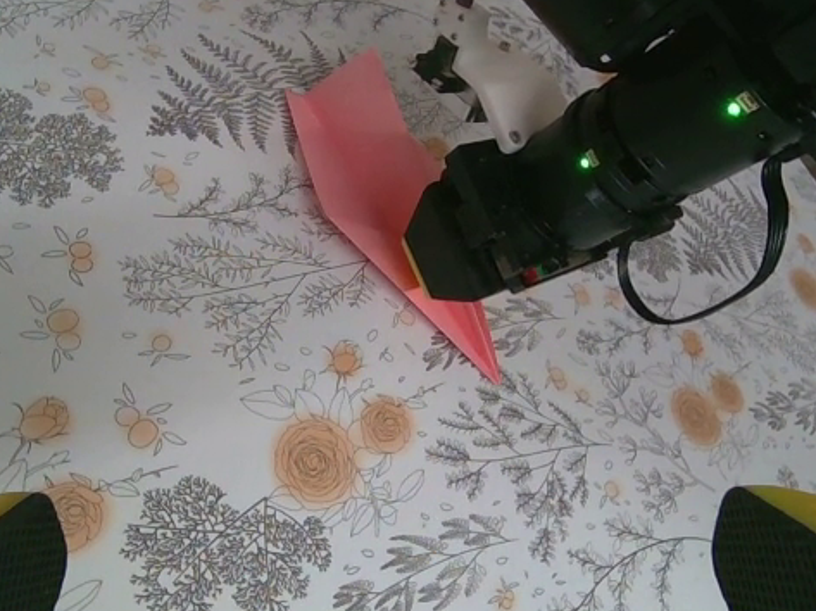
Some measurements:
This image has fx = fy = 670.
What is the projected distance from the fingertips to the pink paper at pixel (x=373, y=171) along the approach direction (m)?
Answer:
0.320
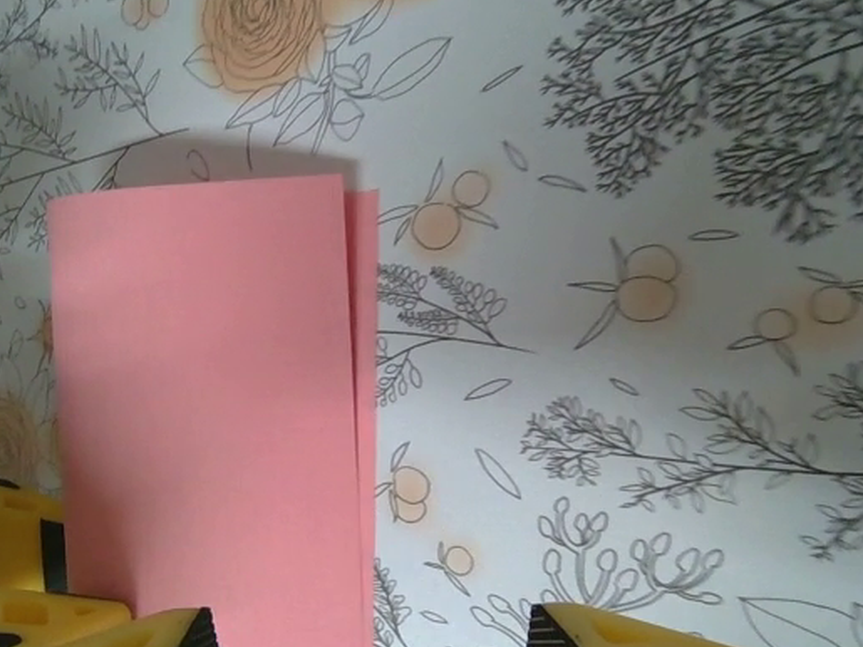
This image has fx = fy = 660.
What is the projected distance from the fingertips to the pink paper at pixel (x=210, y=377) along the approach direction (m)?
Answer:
0.082
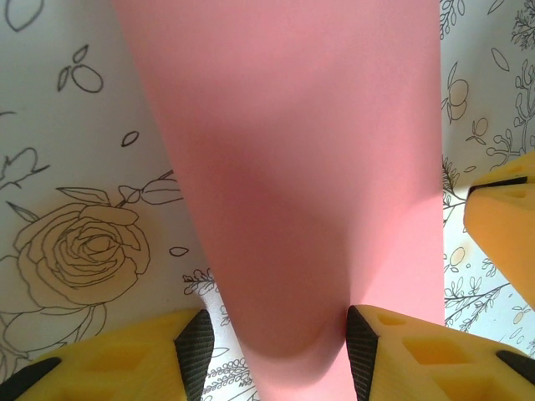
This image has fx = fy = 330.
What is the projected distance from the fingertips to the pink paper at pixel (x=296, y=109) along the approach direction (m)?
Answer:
0.013
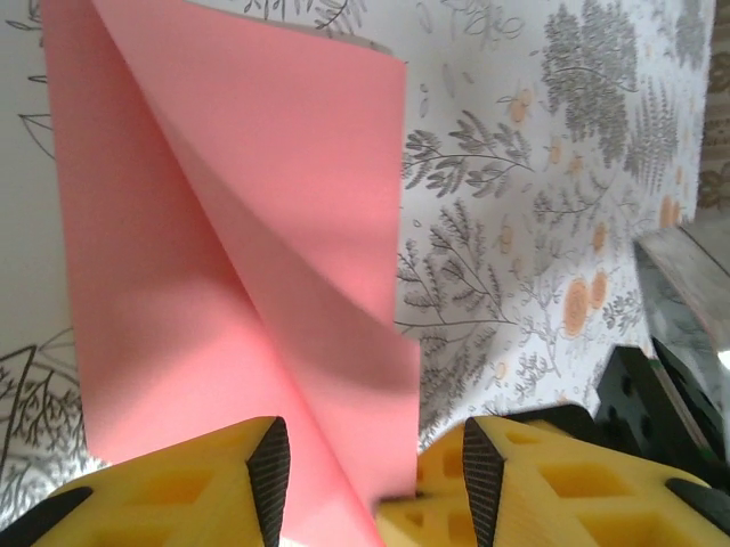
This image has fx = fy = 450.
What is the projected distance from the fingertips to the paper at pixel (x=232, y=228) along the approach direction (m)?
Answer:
0.041
